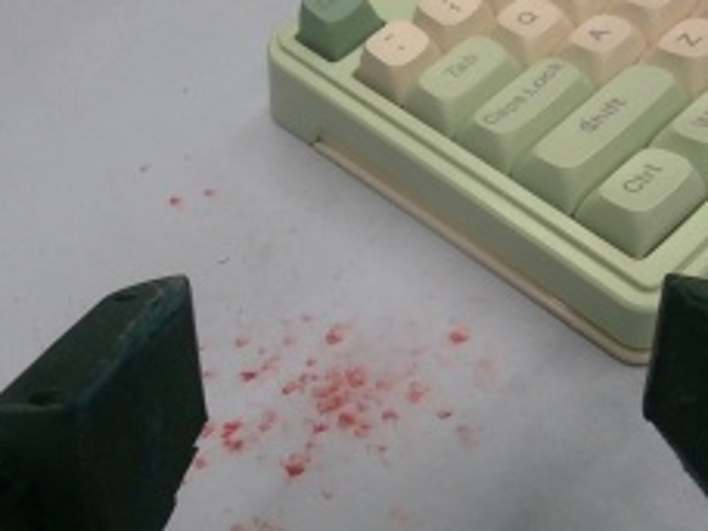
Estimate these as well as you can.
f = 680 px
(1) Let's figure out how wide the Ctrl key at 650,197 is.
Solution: 0.022 m
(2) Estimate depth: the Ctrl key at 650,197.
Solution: 0.137 m
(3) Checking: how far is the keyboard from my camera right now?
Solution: 0.147 m
